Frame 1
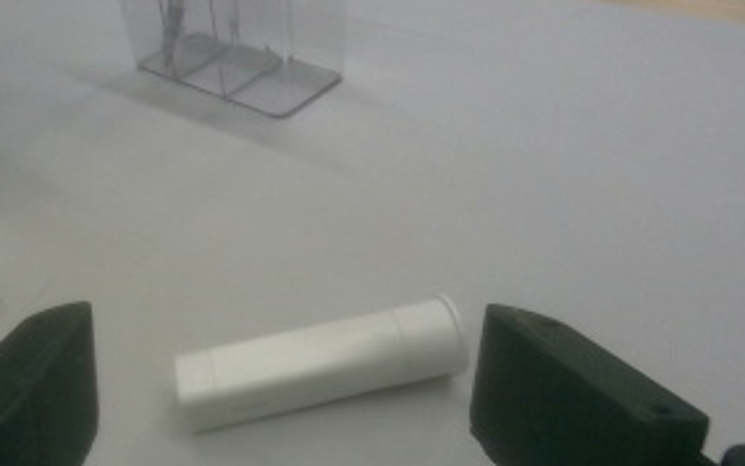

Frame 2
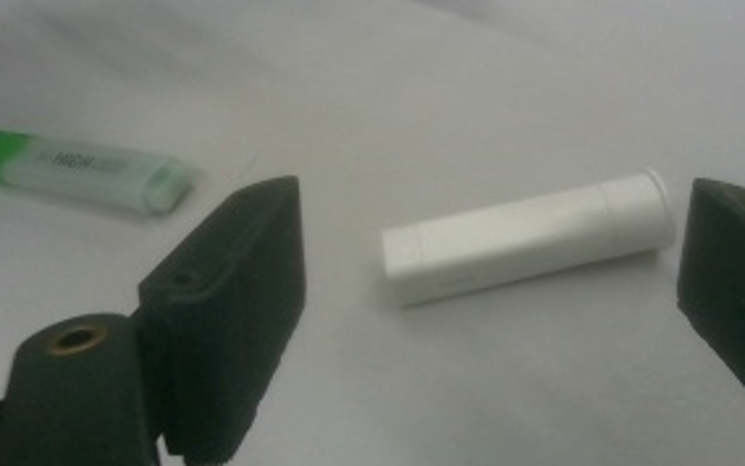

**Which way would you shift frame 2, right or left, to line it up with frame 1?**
left

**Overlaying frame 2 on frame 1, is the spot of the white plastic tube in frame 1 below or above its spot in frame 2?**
below

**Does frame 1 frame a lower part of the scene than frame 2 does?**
no

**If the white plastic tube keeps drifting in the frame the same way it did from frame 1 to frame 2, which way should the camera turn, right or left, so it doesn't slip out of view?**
right

